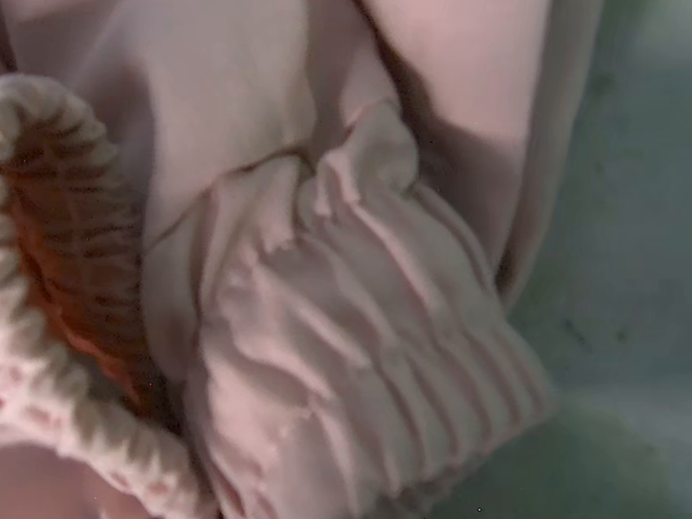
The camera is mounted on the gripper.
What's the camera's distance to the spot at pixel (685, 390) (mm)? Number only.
92
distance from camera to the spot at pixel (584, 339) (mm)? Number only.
96
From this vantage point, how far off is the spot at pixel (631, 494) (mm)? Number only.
98
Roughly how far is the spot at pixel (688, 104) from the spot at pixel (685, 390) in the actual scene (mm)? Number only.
38
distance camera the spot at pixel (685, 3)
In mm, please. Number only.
82
